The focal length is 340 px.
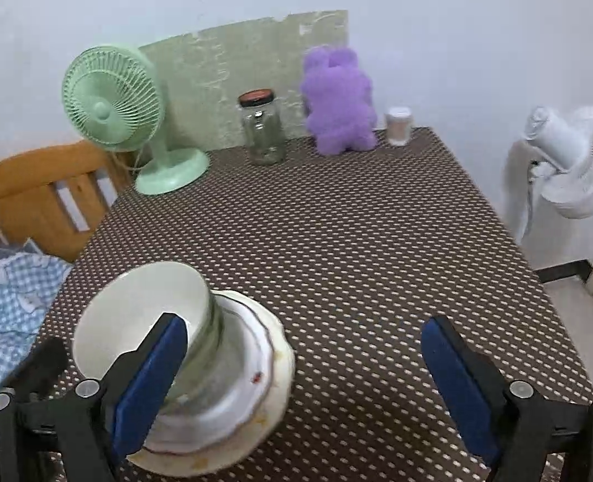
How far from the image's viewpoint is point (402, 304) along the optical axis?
14.66 inches

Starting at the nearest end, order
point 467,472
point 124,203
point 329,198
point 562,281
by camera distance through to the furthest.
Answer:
1. point 467,472
2. point 329,198
3. point 124,203
4. point 562,281

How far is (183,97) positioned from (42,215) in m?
0.619

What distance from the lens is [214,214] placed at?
560 mm

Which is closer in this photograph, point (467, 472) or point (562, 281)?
point (467, 472)

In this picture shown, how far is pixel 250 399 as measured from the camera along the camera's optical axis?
260 millimetres

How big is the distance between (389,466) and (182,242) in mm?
423

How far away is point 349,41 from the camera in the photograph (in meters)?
0.614

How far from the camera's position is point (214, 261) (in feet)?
1.545

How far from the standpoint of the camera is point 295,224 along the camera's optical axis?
0.510 metres

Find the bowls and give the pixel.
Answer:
[148,320]

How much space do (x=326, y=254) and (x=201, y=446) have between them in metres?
0.291

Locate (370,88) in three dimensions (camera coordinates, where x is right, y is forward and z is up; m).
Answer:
(0.147, 0.618, 0.302)

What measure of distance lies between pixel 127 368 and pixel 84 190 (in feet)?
2.998

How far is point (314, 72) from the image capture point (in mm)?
615

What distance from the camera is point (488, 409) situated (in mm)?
67

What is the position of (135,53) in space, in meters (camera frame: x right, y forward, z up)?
(-0.263, 0.444, 0.299)

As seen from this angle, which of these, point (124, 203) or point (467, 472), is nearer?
point (467, 472)
